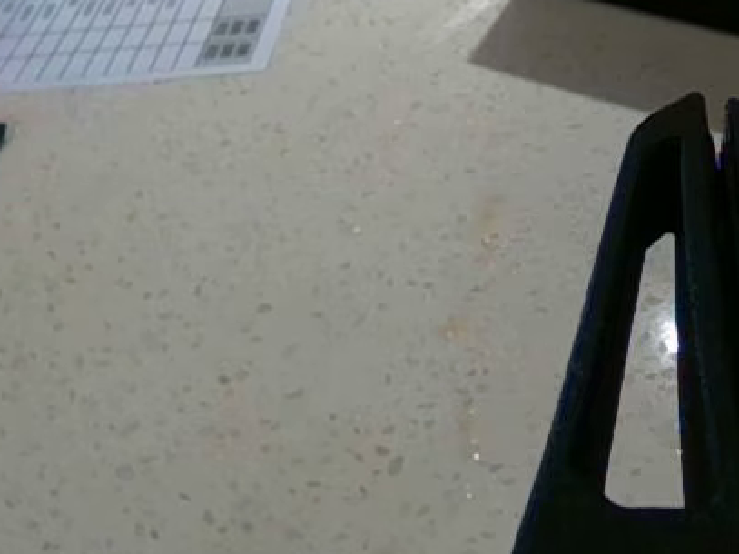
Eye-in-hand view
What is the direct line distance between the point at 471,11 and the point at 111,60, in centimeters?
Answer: 13.5
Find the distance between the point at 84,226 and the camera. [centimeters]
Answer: 39.8
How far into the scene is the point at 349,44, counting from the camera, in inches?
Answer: 17.7
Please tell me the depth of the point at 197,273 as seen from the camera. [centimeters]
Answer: 37.0
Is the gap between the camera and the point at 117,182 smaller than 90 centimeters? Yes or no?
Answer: yes
